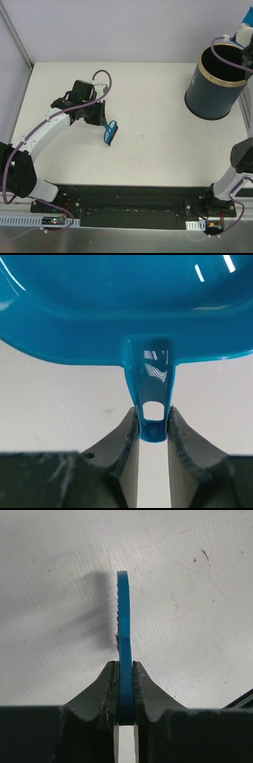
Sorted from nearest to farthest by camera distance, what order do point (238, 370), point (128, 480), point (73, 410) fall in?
1. point (128, 480)
2. point (238, 370)
3. point (73, 410)

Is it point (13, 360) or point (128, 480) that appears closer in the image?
point (128, 480)

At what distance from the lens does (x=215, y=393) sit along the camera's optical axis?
0.240 metres

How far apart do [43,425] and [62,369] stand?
0.083 meters

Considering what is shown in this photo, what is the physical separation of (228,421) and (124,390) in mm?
126

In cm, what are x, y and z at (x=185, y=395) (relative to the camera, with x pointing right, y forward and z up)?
(6.6, 25.1, -1.5)

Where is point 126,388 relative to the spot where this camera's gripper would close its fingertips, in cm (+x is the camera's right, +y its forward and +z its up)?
(-1.6, 13.1, 1.0)

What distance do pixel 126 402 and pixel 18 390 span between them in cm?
14.9

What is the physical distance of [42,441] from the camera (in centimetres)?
32.2

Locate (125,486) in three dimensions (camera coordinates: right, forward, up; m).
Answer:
(0.000, 0.068, -0.031)

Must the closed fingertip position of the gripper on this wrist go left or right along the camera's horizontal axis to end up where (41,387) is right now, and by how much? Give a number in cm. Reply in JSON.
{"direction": "left", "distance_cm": 12.7}

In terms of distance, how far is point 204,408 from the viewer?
0.809 ft

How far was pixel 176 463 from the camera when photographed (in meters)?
0.079

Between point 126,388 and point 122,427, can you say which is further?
point 126,388

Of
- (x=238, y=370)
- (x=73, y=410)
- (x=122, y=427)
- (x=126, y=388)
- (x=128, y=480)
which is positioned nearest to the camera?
(x=128, y=480)

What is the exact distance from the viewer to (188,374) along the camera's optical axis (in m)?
0.247

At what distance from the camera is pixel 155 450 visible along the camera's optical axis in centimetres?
29.0

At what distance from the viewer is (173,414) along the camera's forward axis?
4.90 inches

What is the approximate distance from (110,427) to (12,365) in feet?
0.494

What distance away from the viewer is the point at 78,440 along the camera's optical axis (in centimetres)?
30.4

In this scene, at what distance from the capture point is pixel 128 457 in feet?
0.244

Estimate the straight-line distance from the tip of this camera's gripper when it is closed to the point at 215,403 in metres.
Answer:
0.124

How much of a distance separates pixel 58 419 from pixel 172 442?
0.788ft

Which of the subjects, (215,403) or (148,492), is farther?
(148,492)

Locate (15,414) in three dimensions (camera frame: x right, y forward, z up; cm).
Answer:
(-15.0, 32.8, -4.4)

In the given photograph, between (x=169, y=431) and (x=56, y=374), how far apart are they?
0.724 feet

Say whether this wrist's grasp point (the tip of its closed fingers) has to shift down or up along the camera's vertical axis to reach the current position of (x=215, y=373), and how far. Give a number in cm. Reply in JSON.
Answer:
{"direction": "up", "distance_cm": 2.6}
